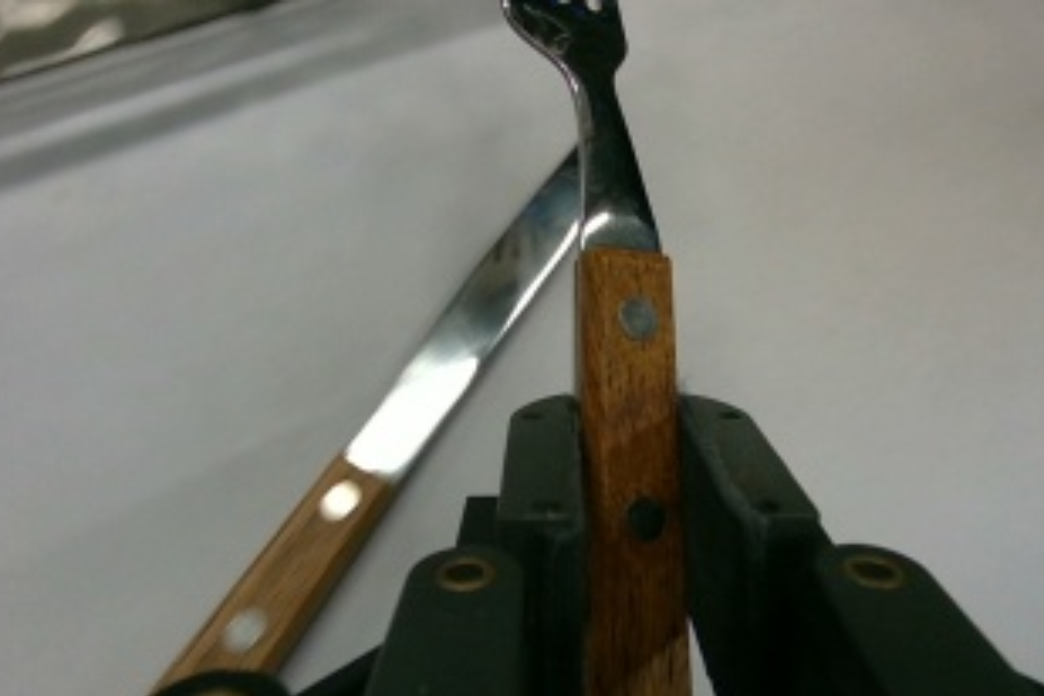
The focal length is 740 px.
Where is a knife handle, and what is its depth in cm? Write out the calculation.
Pixel: (258, 623)
Endpoints: (251, 568), (312, 616)
Size in the image = sqrt((312 - 251)^2 + (616 - 568)^2) = 78 px
Actual size ≈ 1.4 cm
Distance = focal length * actual size / size in the image = 740 * 1.4 / 78 = 13.3 cm
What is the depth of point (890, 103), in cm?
21.9
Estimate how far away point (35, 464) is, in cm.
13.8
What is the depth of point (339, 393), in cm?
15.5
